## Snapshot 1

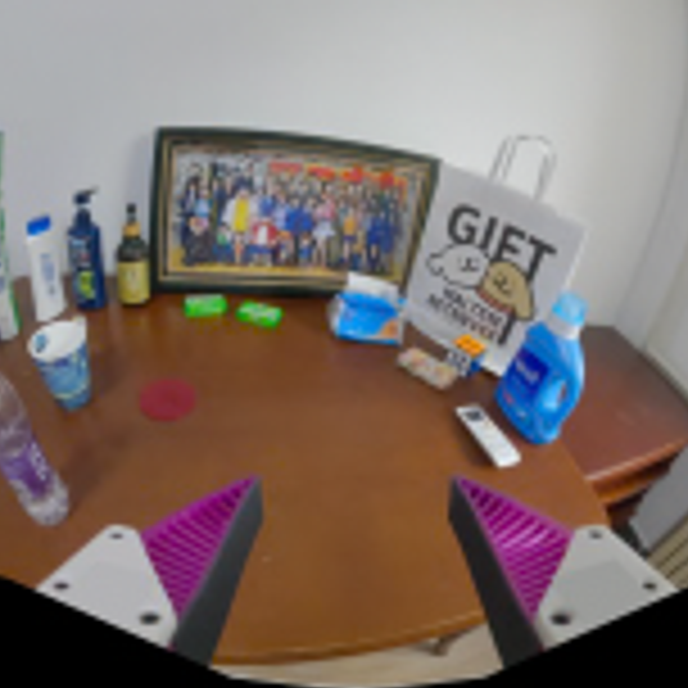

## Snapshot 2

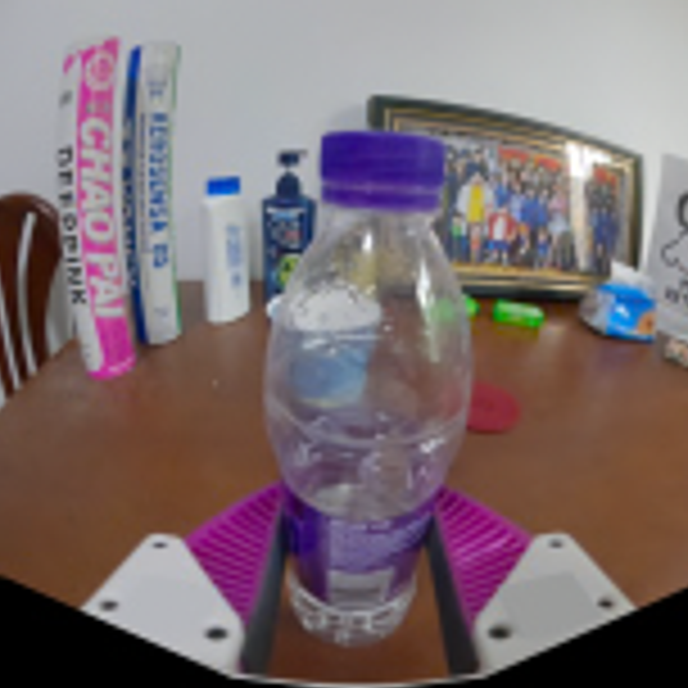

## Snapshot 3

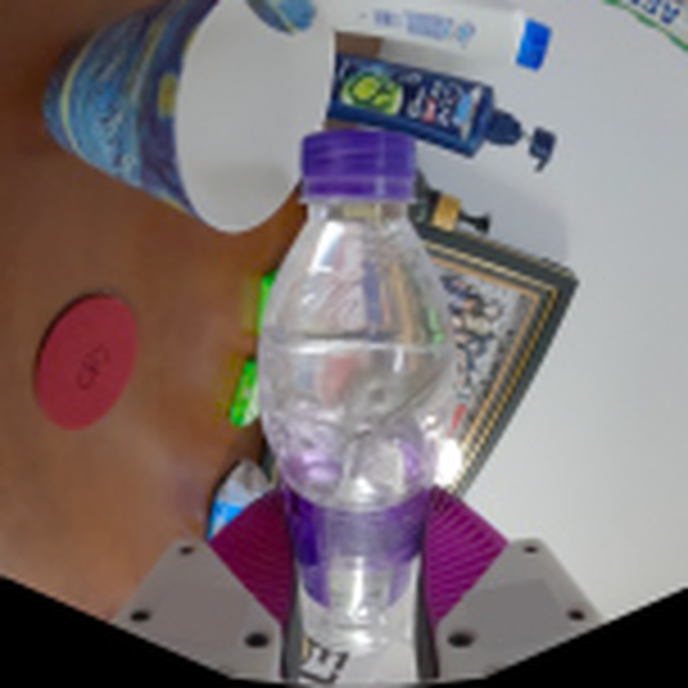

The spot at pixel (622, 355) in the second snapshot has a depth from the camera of 500 millimeters.
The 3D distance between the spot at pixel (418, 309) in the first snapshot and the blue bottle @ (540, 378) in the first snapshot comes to 320 millimeters.
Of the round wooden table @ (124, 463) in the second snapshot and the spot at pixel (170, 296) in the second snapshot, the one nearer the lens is the round wooden table @ (124, 463) in the second snapshot.
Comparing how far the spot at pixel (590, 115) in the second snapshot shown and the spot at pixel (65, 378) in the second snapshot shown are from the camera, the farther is the spot at pixel (590, 115) in the second snapshot shown.
